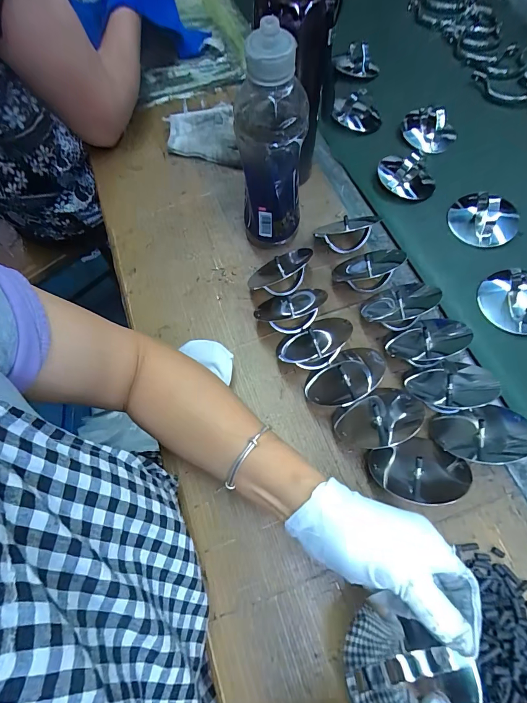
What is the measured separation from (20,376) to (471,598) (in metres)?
0.33

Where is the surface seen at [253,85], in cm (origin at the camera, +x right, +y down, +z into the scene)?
(-0.9, -23.1, 31.0)

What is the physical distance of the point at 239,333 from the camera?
0.42m

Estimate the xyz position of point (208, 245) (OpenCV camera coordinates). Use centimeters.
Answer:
(-7.3, -14.0, 47.4)

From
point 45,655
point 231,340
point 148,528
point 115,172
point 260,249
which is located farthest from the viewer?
point 115,172

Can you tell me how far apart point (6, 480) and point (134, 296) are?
0.31 meters

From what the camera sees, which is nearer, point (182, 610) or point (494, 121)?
point (182, 610)

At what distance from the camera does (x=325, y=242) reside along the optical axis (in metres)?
0.45

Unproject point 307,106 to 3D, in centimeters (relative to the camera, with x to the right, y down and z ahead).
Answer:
(3.9, -22.1, 32.2)

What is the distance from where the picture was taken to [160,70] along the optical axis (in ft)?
2.10

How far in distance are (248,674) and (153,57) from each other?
0.86 meters

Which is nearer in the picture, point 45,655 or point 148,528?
point 45,655

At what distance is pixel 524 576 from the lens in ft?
1.02

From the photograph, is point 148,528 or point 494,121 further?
point 494,121

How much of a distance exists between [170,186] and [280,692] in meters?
0.60

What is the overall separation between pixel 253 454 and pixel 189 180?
16.75 inches

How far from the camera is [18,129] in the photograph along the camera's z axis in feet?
1.53

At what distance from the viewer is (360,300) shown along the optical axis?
0.43 metres

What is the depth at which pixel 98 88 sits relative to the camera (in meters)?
0.48

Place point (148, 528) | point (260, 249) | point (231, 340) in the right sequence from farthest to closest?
point (260, 249) → point (231, 340) → point (148, 528)

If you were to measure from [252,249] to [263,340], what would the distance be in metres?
0.13

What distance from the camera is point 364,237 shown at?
0.44 metres

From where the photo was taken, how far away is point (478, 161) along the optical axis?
1.681 feet
